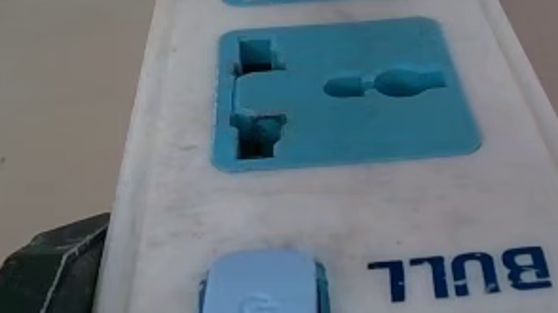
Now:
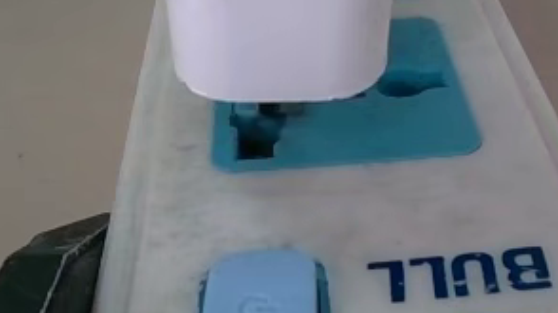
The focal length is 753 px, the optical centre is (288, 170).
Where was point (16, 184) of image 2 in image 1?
out of view
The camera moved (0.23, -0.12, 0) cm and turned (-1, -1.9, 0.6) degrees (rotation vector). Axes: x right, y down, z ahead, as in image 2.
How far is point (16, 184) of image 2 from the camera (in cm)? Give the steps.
Match in image 1: out of view, so can't triangulate
Depth by eye ~ 15.3 cm
